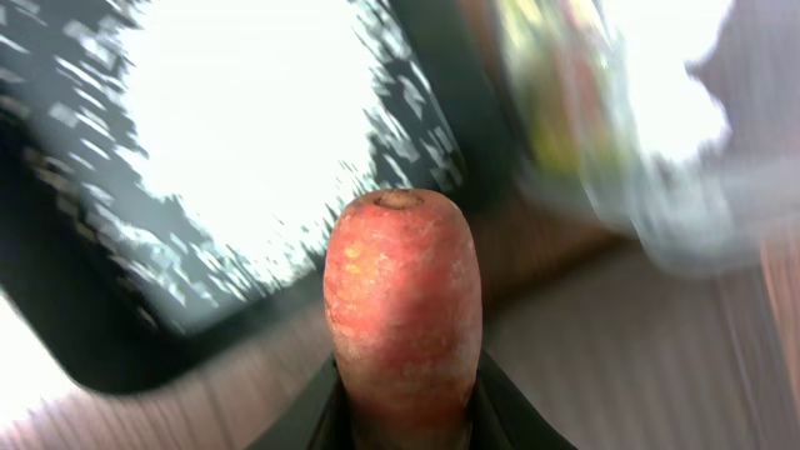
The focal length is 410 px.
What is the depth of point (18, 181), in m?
0.17
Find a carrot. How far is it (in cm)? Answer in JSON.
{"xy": [404, 311], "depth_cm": 6.8}
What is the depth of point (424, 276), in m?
0.07
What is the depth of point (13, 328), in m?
0.17
